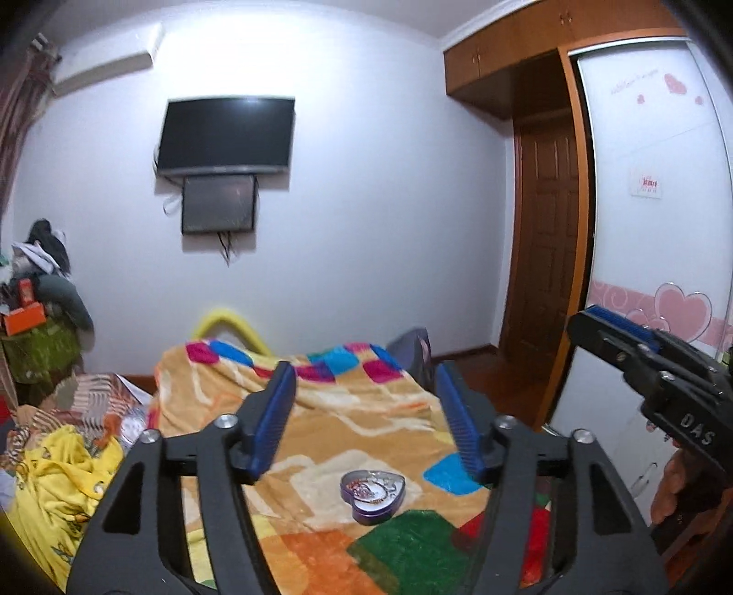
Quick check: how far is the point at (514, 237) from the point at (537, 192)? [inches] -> Straight-line distance, the point at (514, 237) to the point at (537, 192): 16 in.
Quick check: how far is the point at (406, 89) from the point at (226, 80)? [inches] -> Straight-line distance, the point at (406, 89) to the point at (226, 80): 45 in.
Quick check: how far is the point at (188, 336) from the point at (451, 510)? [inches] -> Straight-line distance, the point at (188, 336) to the point at (451, 510): 60 in.
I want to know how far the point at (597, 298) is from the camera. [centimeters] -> Measured from the camera, the point at (597, 298) is 92 cm away.
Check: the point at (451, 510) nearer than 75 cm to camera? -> Yes
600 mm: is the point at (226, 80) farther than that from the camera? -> Yes
